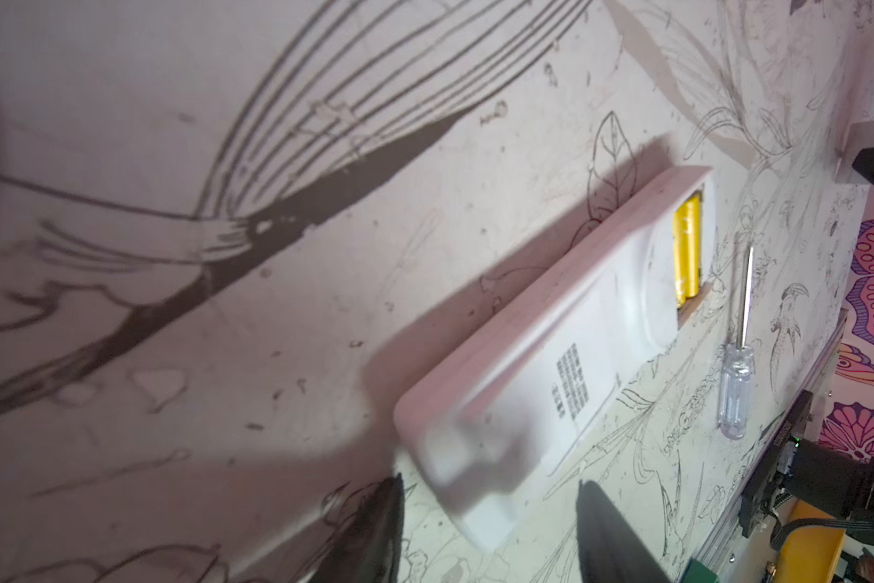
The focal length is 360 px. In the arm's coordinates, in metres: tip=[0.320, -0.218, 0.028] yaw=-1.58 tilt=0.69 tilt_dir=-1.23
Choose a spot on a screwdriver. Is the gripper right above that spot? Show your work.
Screwdriver: at (739, 355)
Spot straight below the gripper: (483, 502)
Error right in the picture ~ 0.221 m
Error up in the picture ~ -0.022 m, after correcting for the viewing angle (in raw pixels, the point is above the landing spot)
Picture right, in the arm's axes = (cos(yaw), sin(yaw)) = (cos(-1.58), sin(-1.58)) = (-0.009, -1.000)
Picture up, in the arm's axes = (-sin(yaw), cos(yaw)) = (1.000, -0.009)
Move = error right * picture right + error up * picture up = 0.221 * (-0.009, -1.000) + (-0.022) * (1.000, -0.009) = (-0.024, -0.221) m
Goal = tip + move = (0.320, -0.218) + (-0.024, -0.221) = (0.296, -0.439) m
Length of the move = sqrt((-0.024)**2 + (-0.221)**2) = 0.222 m
Lined up (within 0.02 m)? 0.222 >= 0.02, so no
